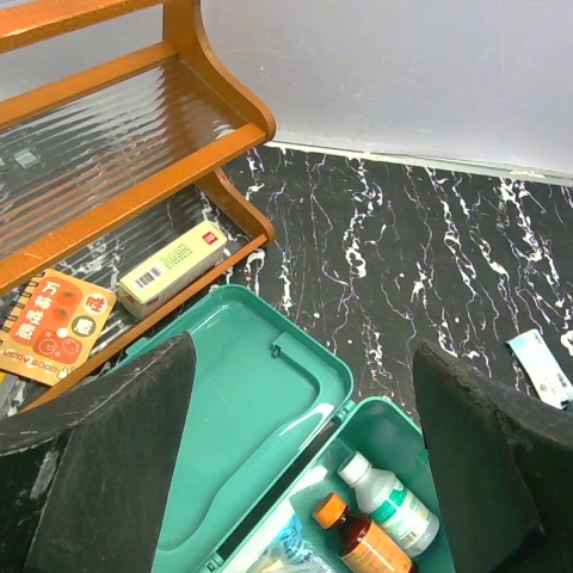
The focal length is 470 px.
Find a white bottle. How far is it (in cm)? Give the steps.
Position in the image: (390, 504)
Edges: (345, 459), (430, 544)
Size in pixels = √((430 − 345)² + (544 − 459)²) = 120 px
Actual size ≈ 10.4 cm
Distance from the camera = focal length × actual size / size in pixels = 470 × 10.4 / 120 = 40.7 cm
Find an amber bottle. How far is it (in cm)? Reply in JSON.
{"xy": [367, 549], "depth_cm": 39.8}
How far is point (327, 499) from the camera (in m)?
0.417
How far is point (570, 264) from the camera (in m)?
0.707
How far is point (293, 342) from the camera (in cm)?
42.0
